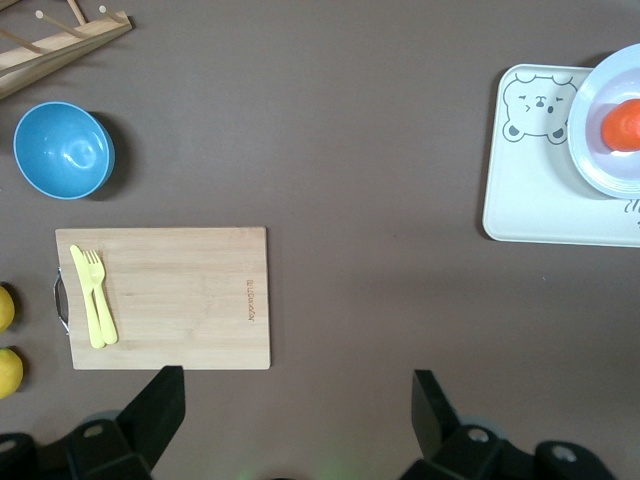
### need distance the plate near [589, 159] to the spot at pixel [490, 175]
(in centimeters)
15.8cm

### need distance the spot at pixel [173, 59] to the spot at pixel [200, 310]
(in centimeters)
38.6cm

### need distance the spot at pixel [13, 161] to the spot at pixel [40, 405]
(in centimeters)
41.5cm

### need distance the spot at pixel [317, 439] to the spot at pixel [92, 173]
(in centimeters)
57.5cm

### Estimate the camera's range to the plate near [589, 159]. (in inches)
23.7in

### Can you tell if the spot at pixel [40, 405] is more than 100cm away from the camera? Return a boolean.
false

